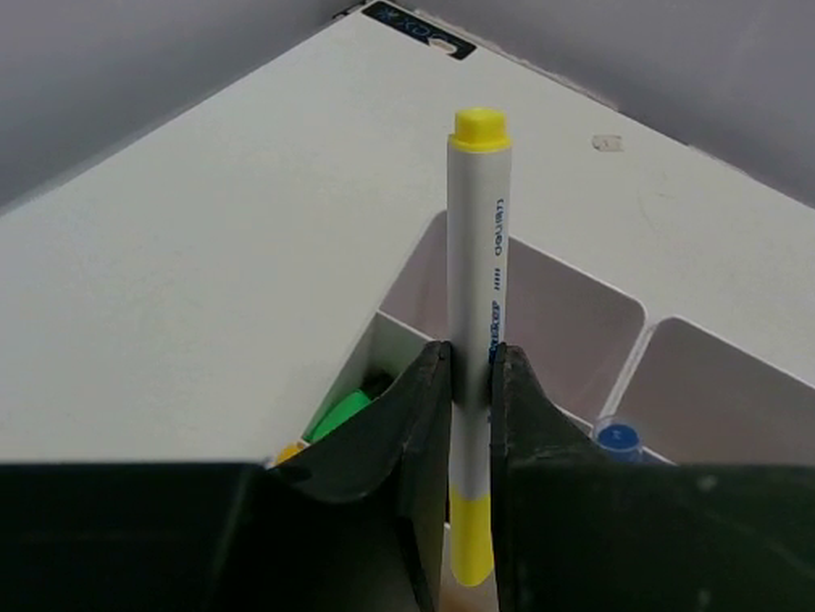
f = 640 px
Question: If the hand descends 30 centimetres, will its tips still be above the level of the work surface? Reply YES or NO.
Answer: NO

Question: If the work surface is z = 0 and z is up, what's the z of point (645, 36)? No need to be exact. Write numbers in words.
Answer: five centimetres

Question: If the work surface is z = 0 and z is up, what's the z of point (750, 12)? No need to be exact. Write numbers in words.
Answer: eleven centimetres

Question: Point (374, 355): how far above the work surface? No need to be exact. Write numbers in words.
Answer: nine centimetres

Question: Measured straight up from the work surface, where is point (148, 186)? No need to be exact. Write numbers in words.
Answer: zero centimetres

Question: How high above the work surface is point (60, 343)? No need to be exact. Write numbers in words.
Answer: zero centimetres

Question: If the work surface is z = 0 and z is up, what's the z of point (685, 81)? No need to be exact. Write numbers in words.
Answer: three centimetres

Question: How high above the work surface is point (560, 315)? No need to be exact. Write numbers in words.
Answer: eleven centimetres

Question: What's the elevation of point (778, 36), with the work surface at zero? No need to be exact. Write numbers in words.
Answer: ten centimetres

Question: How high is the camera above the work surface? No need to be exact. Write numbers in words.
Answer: thirty-one centimetres

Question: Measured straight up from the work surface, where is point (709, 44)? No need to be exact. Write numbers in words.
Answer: seven centimetres

